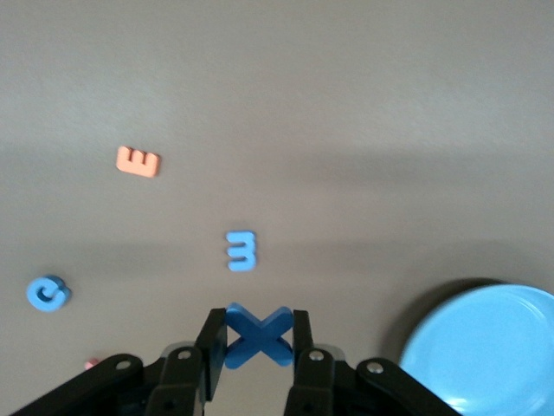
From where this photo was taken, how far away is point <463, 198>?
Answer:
321 mm.
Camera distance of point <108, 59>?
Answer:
274 mm.
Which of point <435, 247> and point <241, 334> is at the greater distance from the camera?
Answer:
Point <435, 247>.
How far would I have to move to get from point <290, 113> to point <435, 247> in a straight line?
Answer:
192 mm.
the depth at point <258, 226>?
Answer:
312 mm.
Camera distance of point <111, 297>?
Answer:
317 mm.
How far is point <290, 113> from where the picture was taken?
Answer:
293 mm.
